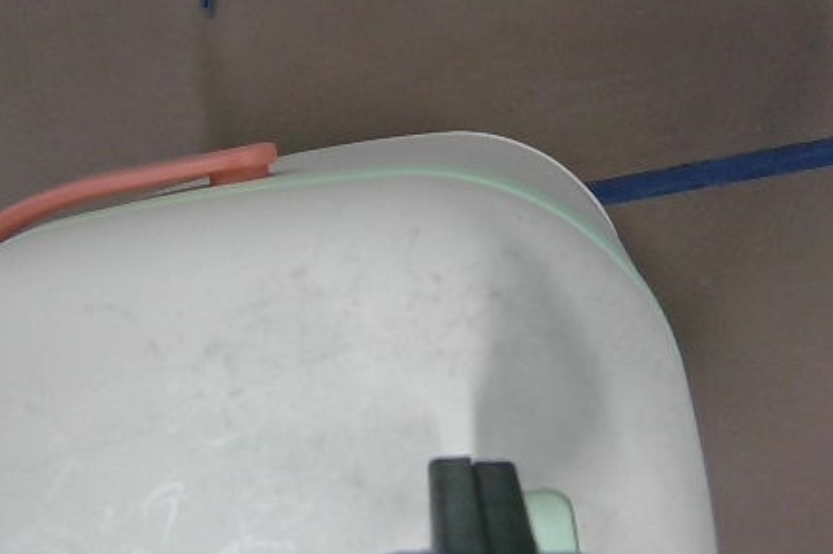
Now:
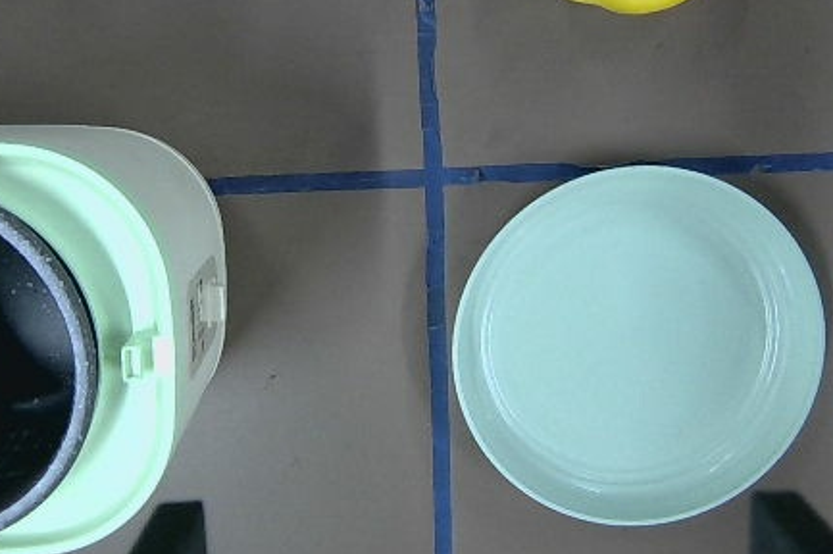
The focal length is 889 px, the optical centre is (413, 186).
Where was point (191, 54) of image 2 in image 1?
[527, 14]
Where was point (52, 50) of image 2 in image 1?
[337, 44]
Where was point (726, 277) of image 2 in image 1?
out of view
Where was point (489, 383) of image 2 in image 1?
out of view
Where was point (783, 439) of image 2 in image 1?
out of view
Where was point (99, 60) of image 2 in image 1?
[400, 46]
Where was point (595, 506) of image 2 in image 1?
out of view
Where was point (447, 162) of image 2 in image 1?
out of view
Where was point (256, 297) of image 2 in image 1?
hidden
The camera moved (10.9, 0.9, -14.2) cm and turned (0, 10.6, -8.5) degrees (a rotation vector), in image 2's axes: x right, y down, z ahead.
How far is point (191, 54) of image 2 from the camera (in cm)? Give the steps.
In image 1: (527, 14)
Lens distortion: small
With the camera's turn undone = (527, 14) rotated by (0, -10.6, 8.5) degrees = (386, 22)
Disparity in x = 386 - 191 = 195 px
Pixels from centre = 386 - 413 = -27 px
Depth = (focal length * move right - pixels from centre * move ahead) / disparity = (889 * 10.9 - (-27) * (-14.2)) / 195 = (9690.1 - 383.4) / 195 = 9306.7 / 195 = 47.7 cm
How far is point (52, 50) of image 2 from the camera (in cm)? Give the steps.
In image 1: (337, 44)
Lens distortion: small
With the camera's turn undone = (337, 44) rotated by (0, -10.6, 8.5) degrees = (190, 17)
Disparity in x = 190 - 52 = 138 px
Pixels from centre = 190 - 413 = -223 px
Depth = (focal length * move right - pixels from centre * move ahead) / disparity = (889 * 10.9 - (-223) * (-14.2)) / 138 = (9690.1 - 3166.6) / 138 = 6523.5 / 138 = 47.3 cm
